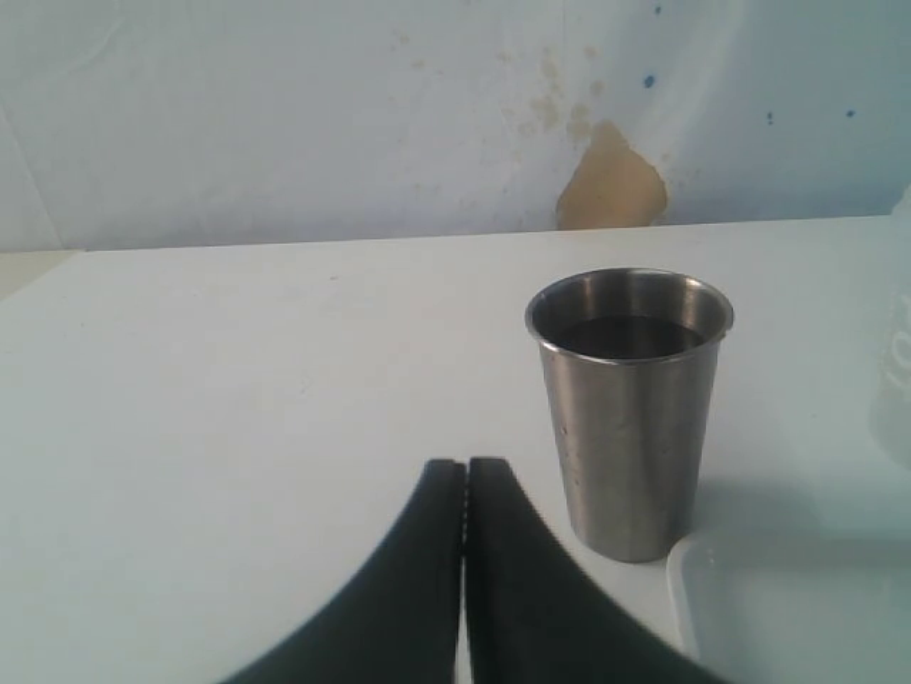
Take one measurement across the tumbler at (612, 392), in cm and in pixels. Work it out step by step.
True size ≈ 13.9 cm
Endpoints: (581, 538), (639, 269)
Apparent size = √((639 − 581)² + (538 − 269)²) = 275 px
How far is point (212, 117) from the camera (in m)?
0.772
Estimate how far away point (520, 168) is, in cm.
75.5
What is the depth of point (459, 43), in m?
0.700
